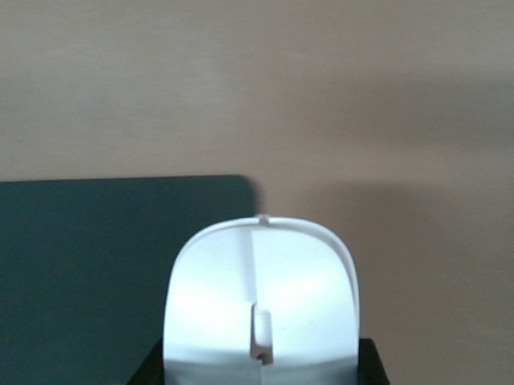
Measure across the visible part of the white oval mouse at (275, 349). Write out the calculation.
Real size ≈ 5.4 cm
Endpoints: (163, 349), (357, 349)
Size in the image = 357 - 163 = 194 px
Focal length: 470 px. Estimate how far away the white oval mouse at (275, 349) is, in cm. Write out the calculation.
Distance from the camera = focal length * real size / size in the image = 470 * 5.4 / 194 = 13.1 cm
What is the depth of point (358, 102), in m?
0.220
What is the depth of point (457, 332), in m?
0.244
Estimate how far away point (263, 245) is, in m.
0.126
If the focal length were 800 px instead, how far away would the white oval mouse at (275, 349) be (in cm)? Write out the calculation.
Distance from the camera = focal length * real size / size in the image = 800 * 5.4 / 194 = 22.3 cm
